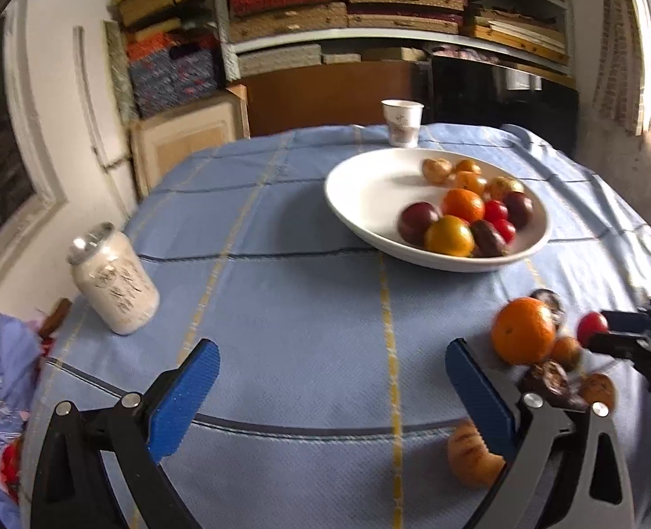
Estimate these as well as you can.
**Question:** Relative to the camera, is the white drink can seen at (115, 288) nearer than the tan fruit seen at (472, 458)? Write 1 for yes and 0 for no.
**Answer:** 0

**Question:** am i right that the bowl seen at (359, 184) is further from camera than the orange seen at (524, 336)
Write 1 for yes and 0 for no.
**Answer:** 1

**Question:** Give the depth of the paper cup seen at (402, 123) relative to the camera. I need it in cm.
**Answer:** 44.4 centimetres

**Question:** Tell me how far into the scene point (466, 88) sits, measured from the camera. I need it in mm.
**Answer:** 968 millimetres

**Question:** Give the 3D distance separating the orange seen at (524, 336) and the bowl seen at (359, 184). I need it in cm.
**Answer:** 25.7 centimetres

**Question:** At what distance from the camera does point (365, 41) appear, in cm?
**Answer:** 102.6 centimetres

